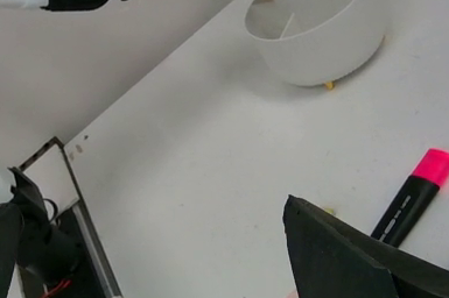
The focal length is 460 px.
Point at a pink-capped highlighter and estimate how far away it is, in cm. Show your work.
Location: (420, 187)
Edges: (402, 188), (427, 206)
Size in the image = √((427 - 402)² + (206 - 188)²) = 31 px
Actual size ≈ 2.5 cm
Depth = focal length × actual size / size in the image = 460 × 2.5 / 31 = 37.1 cm
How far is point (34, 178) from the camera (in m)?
0.819
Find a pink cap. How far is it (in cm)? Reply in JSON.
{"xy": [436, 165], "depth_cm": 39.2}
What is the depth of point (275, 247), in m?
0.451
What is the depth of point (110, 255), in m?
0.580
